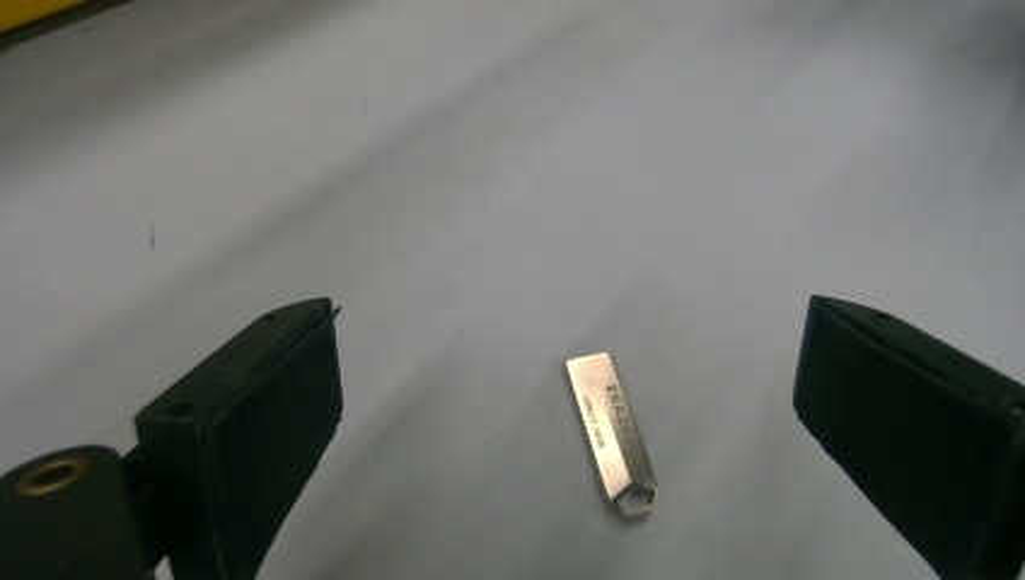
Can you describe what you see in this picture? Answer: A small metallic stick with printed lettering lies on a plain grey surface between my two dark gripper fingers, with a bit of something yellow in the top left corner.
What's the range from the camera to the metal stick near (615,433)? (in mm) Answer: Approximately 124 millimeters
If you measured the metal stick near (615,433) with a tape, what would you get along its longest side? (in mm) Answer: Approximately 38 millimeters
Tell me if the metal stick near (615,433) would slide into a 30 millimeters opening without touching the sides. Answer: Yep
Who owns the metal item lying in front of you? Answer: I can't tell from the image who owns it.
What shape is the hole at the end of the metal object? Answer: Roughly a pentagon
